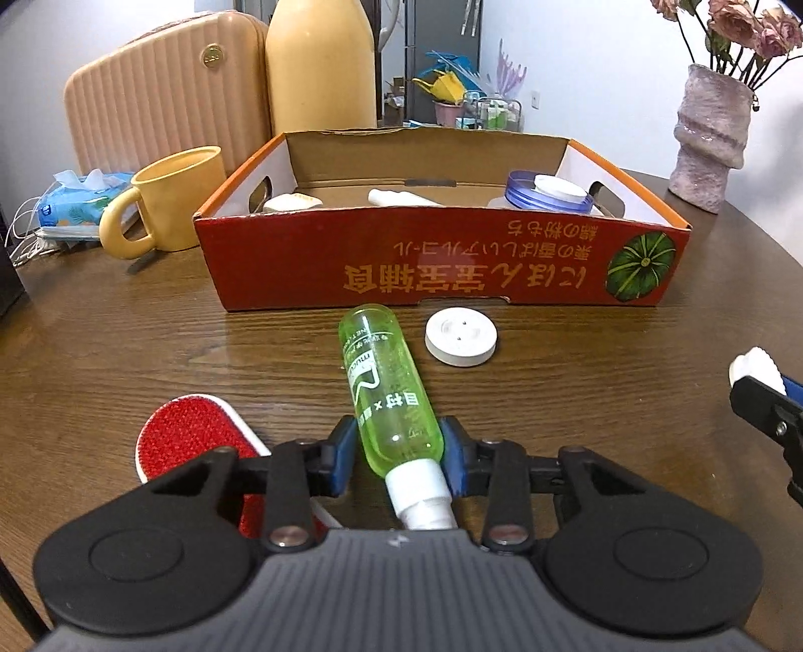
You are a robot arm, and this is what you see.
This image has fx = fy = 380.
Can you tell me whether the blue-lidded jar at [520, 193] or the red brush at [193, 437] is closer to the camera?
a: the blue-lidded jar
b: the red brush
b
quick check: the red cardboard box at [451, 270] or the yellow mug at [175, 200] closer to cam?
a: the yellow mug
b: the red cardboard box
b
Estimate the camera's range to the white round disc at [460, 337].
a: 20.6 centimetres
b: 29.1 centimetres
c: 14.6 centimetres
a
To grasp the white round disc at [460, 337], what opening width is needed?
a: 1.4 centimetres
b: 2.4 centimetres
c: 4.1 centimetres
c
